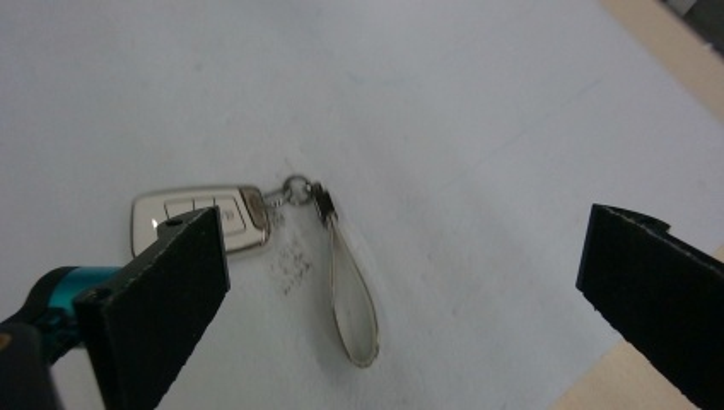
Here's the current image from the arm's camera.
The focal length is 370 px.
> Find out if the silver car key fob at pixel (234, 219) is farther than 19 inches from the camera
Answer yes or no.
No.
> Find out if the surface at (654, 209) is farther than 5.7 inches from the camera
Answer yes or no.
Yes.
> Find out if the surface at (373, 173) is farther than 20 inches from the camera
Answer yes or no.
No.
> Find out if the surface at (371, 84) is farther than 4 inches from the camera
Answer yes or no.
Yes.
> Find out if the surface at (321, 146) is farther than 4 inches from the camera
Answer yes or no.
Yes.
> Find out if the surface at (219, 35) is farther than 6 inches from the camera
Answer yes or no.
Yes.
